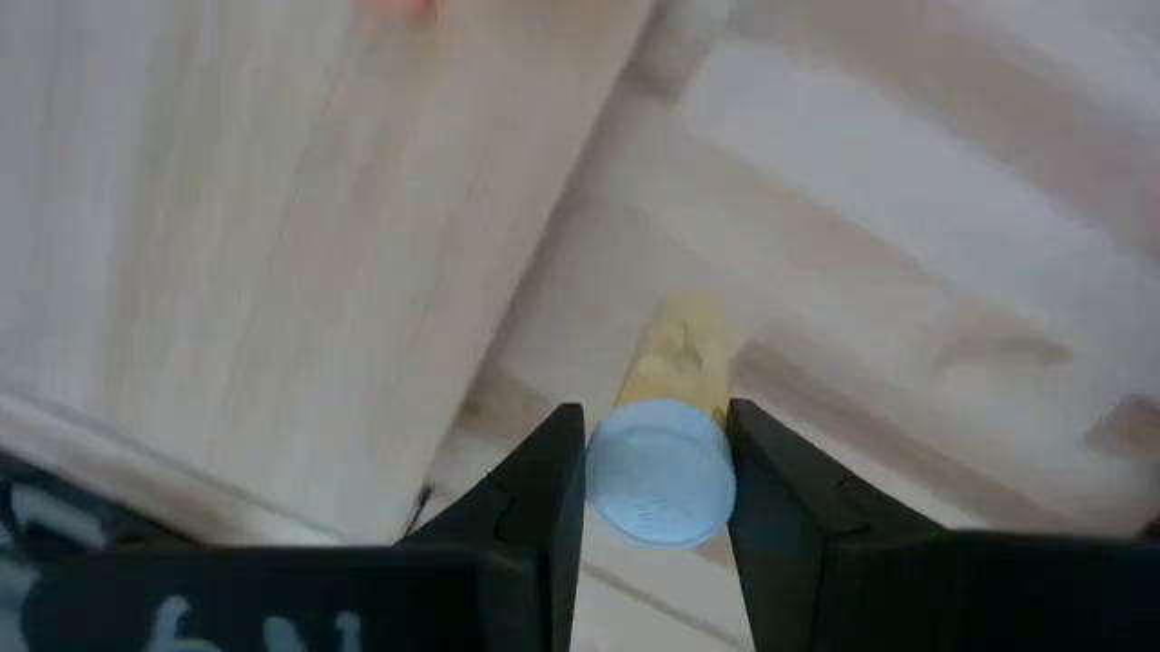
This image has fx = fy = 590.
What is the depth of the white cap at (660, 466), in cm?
9.7
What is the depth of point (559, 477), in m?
0.075
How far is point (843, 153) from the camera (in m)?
0.232
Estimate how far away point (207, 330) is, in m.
0.231
